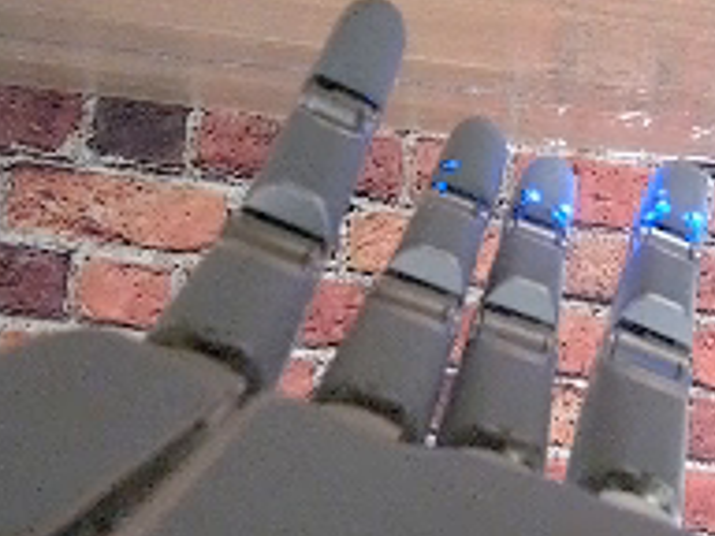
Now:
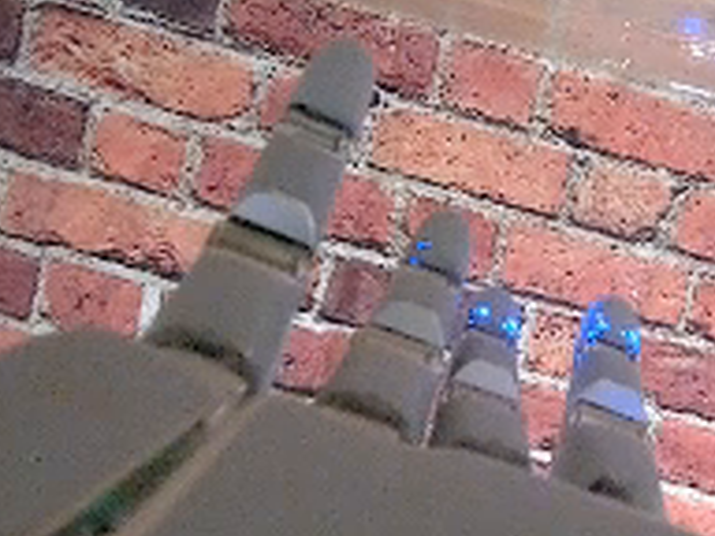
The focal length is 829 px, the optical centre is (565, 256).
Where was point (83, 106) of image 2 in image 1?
[63, 257]
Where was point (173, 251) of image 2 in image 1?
hidden
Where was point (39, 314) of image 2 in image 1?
hidden
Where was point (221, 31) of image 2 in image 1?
[191, 164]
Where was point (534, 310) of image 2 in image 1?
hidden
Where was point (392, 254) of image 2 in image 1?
hidden
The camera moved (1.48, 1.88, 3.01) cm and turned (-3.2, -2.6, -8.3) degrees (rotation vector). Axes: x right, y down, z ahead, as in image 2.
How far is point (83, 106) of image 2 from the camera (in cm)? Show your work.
Same point in image 1: (63, 257)
Lens distortion: small, but non-square pixels can throw off triangulation
Depth ≈ 75.2 cm
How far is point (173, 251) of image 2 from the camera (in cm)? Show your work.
Same point in image 1: hidden, so can't triangulate
Depth ≈ 77.0 cm
